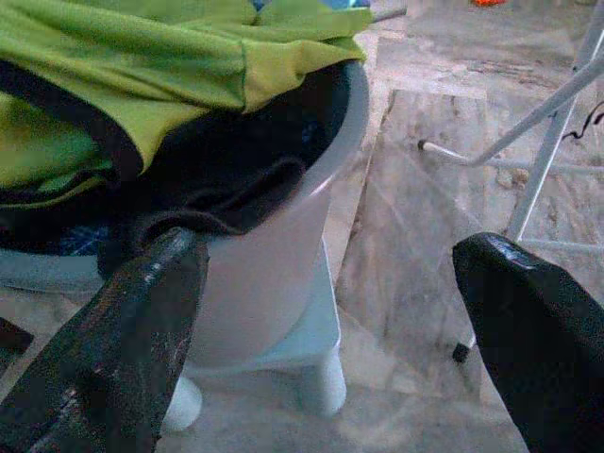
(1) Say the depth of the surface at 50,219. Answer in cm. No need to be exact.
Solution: The camera is 19 centimetres from the surface at 50,219.
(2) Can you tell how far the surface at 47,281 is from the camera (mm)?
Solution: Somewhere near 167 millimetres.
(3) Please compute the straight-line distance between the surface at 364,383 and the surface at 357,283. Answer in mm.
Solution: About 203 millimetres.
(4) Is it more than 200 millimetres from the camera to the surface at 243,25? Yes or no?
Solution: yes
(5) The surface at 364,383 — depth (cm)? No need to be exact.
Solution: Approximately 70 centimetres.
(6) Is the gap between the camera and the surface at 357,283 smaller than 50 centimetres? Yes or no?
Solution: no
